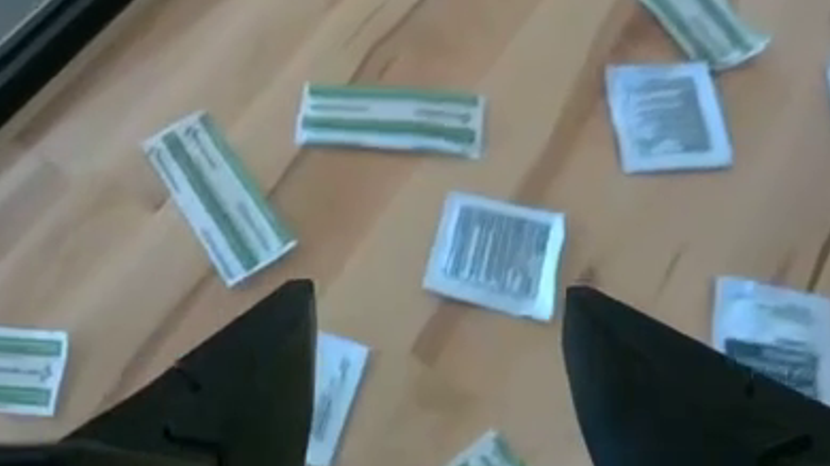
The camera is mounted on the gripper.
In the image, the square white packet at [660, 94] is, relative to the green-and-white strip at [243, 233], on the right.
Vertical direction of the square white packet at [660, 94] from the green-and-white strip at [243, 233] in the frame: up
